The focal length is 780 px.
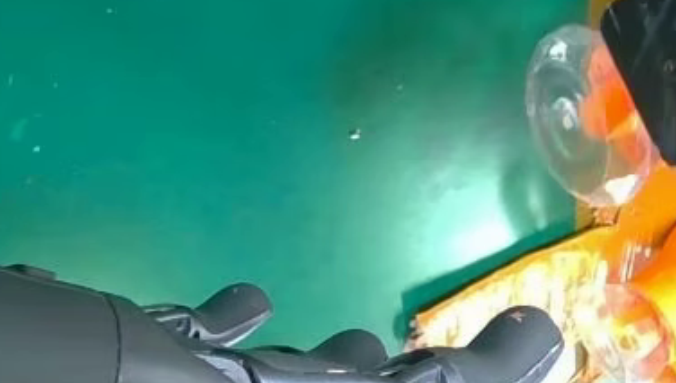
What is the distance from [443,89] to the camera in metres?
0.297

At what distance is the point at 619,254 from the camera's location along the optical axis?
431 millimetres

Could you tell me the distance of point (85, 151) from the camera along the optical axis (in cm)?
25.7

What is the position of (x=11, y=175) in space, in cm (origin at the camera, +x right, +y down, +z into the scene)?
(-10.6, -0.5, 25.3)

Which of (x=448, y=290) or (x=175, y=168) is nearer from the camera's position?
(x=175, y=168)

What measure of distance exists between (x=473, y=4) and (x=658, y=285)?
21.0 cm

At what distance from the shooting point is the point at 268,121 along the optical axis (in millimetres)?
277

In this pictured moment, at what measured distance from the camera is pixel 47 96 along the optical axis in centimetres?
23.7

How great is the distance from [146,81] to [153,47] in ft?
0.043

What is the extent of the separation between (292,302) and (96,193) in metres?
0.120

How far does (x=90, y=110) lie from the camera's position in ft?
0.807

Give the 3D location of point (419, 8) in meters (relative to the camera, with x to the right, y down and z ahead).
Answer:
(0.028, -0.064, 0.265)

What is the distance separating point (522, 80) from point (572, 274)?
0.526 ft

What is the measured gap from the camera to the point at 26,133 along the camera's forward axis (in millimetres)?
244

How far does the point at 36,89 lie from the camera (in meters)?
0.234

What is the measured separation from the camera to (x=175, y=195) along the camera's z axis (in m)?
0.286

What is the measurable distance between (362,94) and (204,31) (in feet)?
0.224

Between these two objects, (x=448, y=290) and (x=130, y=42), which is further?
(x=448, y=290)

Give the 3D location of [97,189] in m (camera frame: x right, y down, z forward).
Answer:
(-0.083, -0.001, 0.271)

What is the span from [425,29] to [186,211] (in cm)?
11.1
